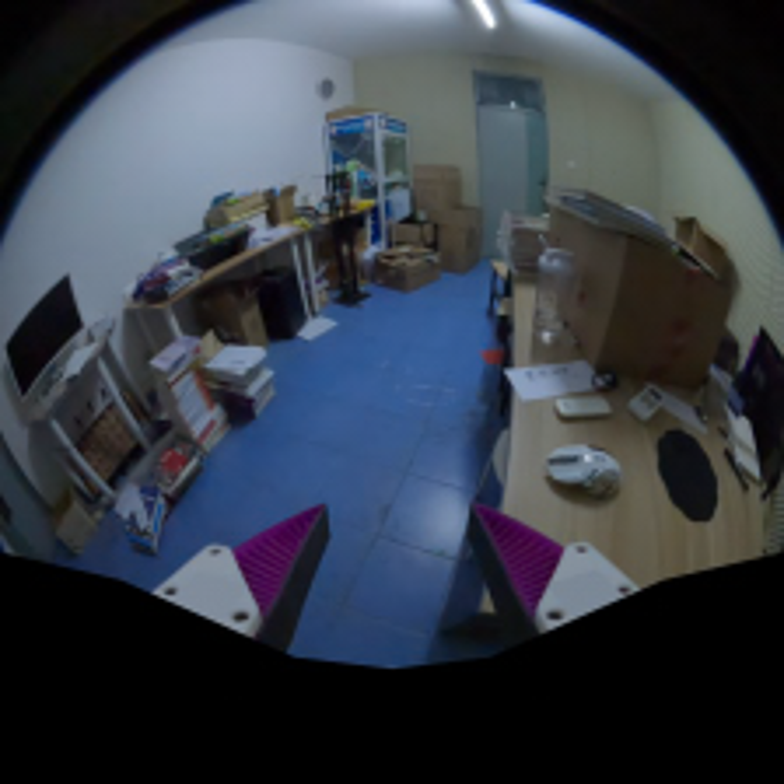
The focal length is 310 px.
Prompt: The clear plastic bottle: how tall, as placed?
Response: ~20.8 centimetres

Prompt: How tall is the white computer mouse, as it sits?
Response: ~4.0 centimetres

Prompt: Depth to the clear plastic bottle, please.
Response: ~54.3 centimetres

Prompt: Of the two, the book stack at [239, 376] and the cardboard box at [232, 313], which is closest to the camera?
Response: the book stack

